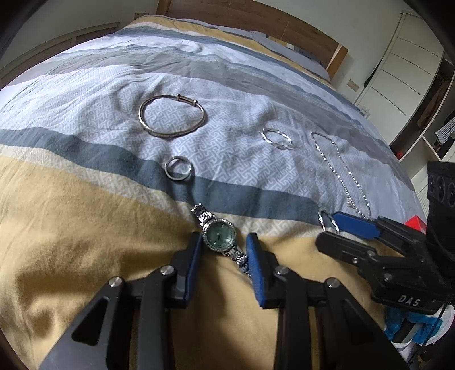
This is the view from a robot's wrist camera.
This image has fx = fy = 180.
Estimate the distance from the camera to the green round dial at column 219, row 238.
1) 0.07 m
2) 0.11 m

2)

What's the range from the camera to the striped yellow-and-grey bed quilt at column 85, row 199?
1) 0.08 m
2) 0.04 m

1)

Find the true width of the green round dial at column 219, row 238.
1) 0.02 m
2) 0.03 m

1)

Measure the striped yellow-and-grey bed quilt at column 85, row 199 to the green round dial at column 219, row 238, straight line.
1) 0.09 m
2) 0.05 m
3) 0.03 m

1)

